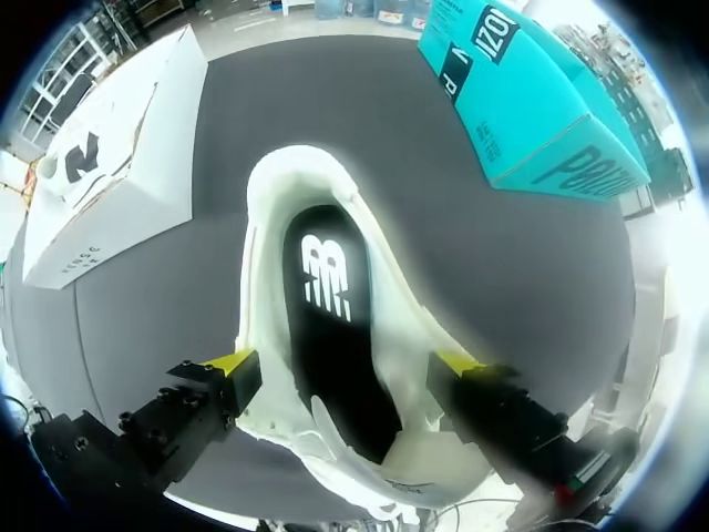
the surface at (536, 326) → the surface at (517, 194) length - 16 centimetres
proximity winner the surface at (155, 229) vs the surface at (546, 232) - the surface at (155, 229)
the surface at (517, 194) observed depth - 22 centimetres
the surface at (221, 400) depth - 6 centimetres
